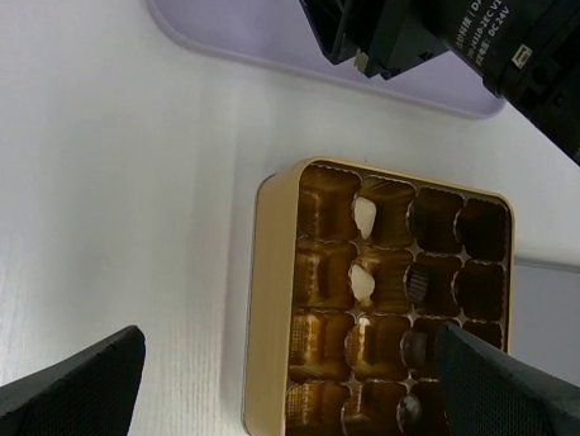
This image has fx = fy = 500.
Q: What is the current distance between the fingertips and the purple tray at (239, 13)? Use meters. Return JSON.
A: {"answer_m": 0.263}
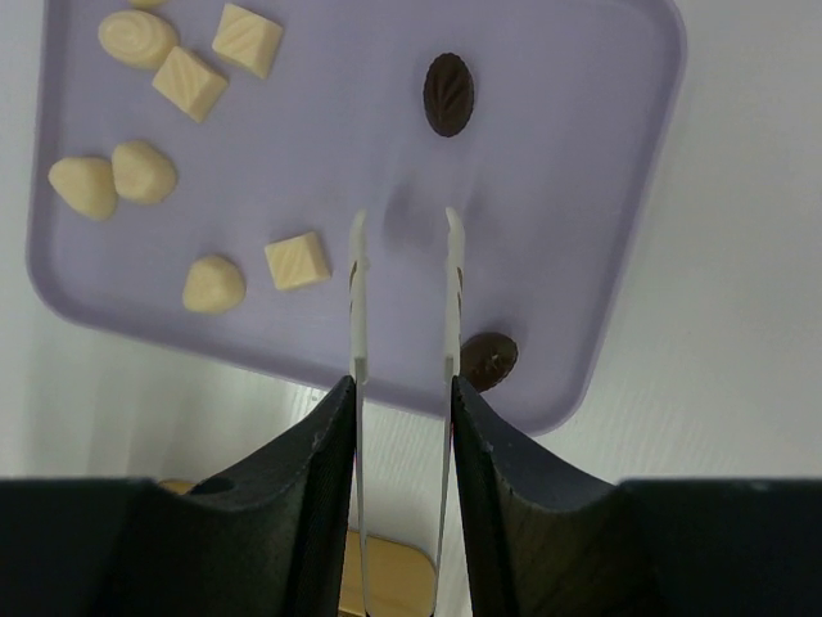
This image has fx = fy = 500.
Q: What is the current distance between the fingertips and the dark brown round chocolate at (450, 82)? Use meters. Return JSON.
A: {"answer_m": 0.149}
